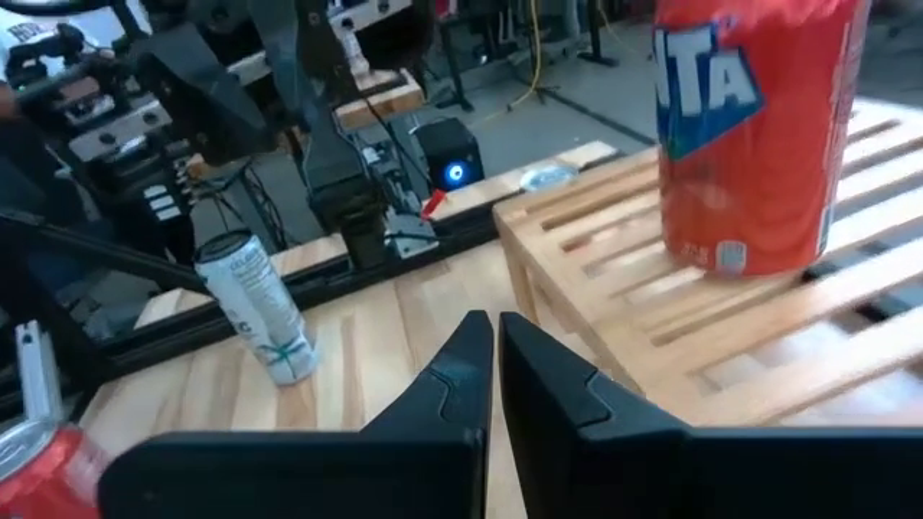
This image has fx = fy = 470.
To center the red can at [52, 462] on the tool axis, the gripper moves 11 inches left and 7 inches down.
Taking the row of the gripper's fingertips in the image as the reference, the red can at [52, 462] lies below it.
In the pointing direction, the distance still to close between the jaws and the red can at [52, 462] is 6 inches.
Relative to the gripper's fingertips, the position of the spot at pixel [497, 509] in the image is lower.
